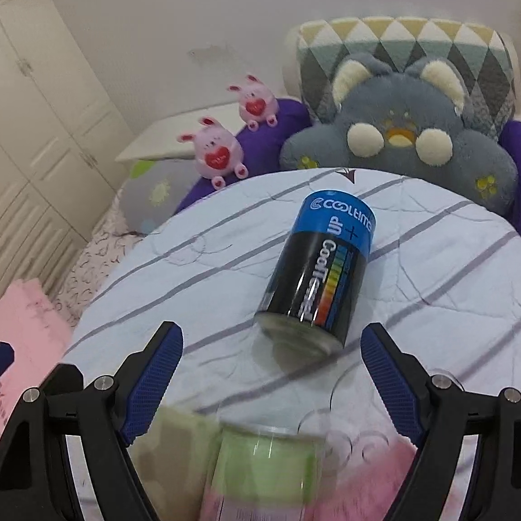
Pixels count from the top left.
How wide should I open the fingers to get around the blue-and-black can seen at x=311, y=294?
~2.3 inches
Depth-wise, the cushion seen at x=334, y=42 or the blue-and-black can seen at x=311, y=294: which comes first?
The blue-and-black can
